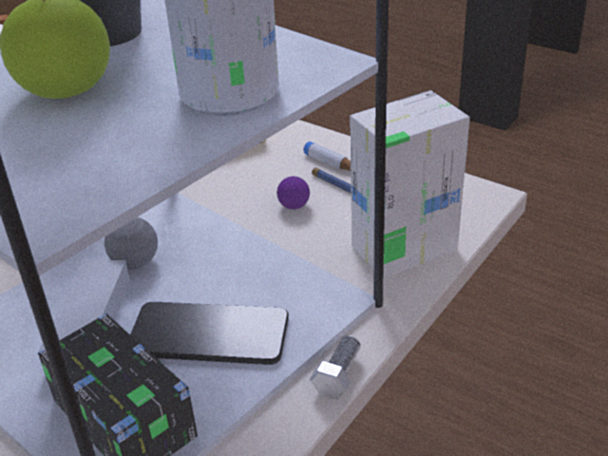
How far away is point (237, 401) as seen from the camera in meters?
0.73

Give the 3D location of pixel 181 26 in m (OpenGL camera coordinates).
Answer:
(-0.085, 0.141, -0.573)

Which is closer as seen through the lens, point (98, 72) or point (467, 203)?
point (98, 72)

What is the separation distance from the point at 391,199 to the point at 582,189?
1.83 metres

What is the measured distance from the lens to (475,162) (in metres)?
2.62

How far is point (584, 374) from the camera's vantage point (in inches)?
74.44

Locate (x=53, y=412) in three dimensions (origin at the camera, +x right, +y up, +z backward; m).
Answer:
(-0.224, -0.165, -0.734)

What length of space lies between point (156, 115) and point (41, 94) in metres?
0.09

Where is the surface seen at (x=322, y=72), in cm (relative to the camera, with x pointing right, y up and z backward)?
(1.5, 12.5, -66.2)

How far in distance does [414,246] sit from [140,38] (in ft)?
1.15

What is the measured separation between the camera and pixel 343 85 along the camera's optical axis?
64.8cm

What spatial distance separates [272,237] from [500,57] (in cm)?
189.9

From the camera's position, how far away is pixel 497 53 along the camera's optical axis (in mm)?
2625

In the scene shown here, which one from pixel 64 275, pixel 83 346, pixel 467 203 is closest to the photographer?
pixel 83 346

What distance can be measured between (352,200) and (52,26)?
0.38 meters

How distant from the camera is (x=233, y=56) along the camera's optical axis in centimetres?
57.9

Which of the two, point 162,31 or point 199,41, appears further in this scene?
point 162,31

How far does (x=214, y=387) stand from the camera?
0.75 meters

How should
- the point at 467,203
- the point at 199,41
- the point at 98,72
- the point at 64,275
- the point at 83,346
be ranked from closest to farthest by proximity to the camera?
the point at 199,41, the point at 98,72, the point at 83,346, the point at 64,275, the point at 467,203

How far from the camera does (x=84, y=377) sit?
67.9 cm

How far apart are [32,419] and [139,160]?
0.978 feet

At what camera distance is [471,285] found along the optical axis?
7.062 ft

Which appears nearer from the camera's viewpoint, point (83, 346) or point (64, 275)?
point (83, 346)
